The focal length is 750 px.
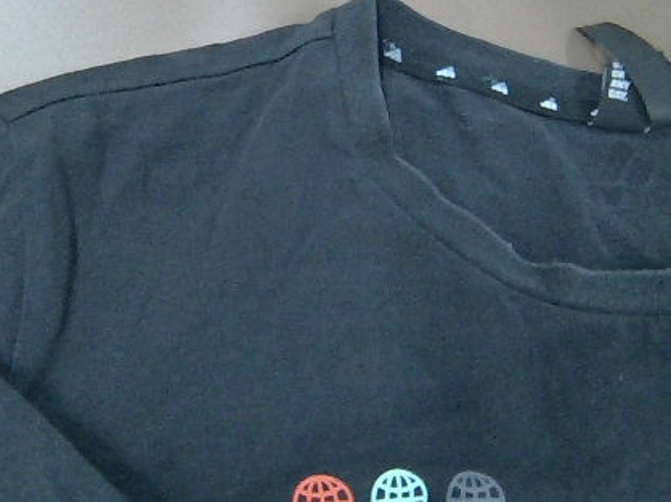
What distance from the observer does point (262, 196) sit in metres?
0.25

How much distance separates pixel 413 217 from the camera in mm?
254

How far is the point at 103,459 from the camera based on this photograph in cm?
20.9

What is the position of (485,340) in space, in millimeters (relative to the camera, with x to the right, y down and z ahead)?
(48, 29, 244)

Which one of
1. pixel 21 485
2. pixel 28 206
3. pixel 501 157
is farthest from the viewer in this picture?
pixel 501 157

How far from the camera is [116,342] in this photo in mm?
220

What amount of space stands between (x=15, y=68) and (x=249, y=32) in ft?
0.28

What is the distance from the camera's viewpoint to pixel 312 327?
23.4 centimetres

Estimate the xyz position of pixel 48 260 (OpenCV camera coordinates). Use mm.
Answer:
(-87, 3, 222)

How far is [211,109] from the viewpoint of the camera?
0.25 metres

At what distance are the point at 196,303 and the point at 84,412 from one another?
0.04m

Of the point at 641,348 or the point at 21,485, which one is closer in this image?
the point at 21,485

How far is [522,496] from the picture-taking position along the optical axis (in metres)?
0.23

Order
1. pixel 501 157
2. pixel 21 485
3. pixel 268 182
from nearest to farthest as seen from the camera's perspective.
pixel 21 485
pixel 268 182
pixel 501 157

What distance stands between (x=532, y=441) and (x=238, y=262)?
4.17 inches

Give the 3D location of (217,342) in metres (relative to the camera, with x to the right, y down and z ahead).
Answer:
(-0.036, 0.028, 0.226)

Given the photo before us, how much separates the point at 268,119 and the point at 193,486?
0.12m

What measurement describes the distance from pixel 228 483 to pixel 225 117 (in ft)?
0.39

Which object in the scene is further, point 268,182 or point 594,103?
point 594,103

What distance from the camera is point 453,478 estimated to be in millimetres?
227

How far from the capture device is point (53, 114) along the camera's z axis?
0.786 feet

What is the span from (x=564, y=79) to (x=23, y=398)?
221mm

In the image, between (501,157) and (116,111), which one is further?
(501,157)
